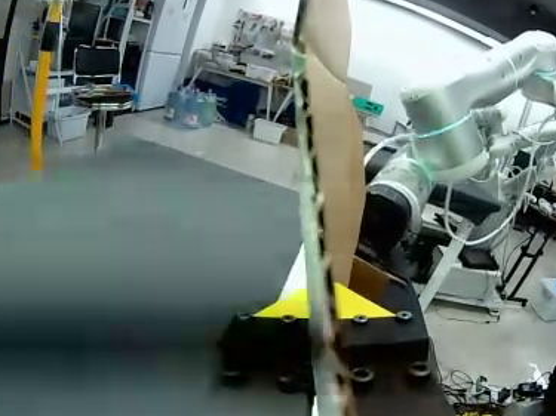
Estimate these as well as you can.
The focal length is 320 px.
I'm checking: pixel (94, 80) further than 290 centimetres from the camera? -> no
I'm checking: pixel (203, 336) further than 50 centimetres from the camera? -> no
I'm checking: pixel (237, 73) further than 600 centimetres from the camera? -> no
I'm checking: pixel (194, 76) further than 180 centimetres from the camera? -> yes
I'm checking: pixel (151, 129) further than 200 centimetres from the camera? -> yes
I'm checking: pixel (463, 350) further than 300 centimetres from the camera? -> no
